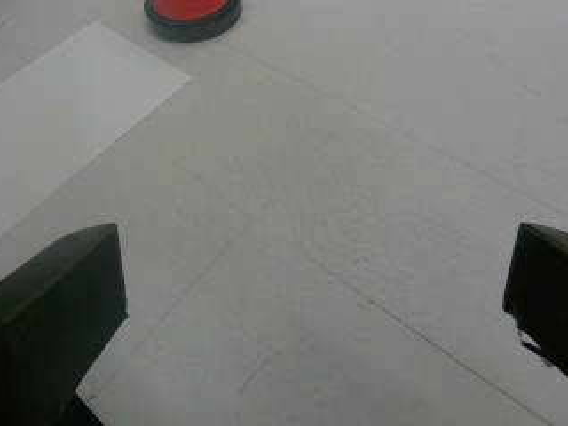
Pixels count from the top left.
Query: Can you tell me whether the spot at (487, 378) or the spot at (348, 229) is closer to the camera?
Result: The spot at (487, 378)
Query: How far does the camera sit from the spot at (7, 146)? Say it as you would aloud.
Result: Twenty-three centimetres
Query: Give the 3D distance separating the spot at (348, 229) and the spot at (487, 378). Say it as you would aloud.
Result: Eight centimetres
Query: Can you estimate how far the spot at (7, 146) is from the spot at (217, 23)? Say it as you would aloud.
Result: Fifteen centimetres
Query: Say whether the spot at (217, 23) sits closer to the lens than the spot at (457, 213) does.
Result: No
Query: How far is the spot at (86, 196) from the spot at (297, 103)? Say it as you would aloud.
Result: Thirteen centimetres
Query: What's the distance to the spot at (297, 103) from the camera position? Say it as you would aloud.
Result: Twenty-three centimetres
